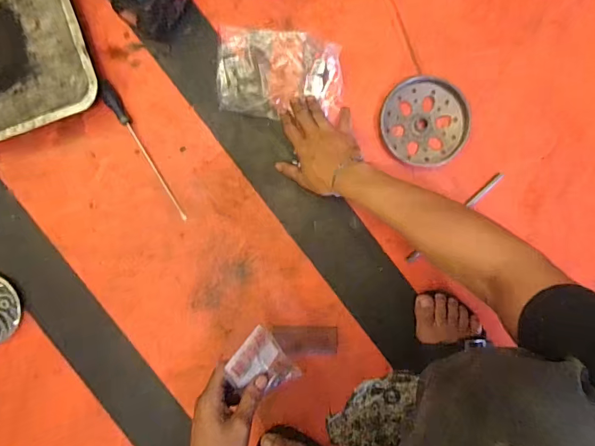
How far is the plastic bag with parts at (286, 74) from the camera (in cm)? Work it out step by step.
Opposite edges: (216, 74), (342, 74)
Real size ≈ 19.2 cm
Apparent size = 342 - 216 = 126 px
Focal length ≈ 410 px
Depth = focal length * real size / apparent size = 410 * 19.2 / 126 = 62.5 cm
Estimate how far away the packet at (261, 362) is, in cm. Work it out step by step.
Opposite edges: (258, 325), (296, 376)
Real size ≈ 8.1 cm
Apparent size = sqrt((296 - 258)^2 + (376 - 325)^2) = 64 px
Depth = focal length * real size / apparent size = 410 * 8.1 / 64 = 51.9 cm
